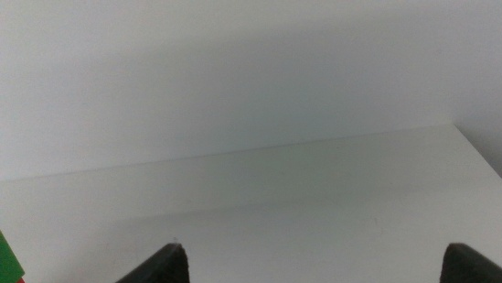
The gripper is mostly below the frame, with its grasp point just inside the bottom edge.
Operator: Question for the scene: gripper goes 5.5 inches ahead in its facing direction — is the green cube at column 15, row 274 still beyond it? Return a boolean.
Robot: true
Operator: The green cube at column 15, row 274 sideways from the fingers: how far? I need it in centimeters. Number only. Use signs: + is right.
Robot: -24.1
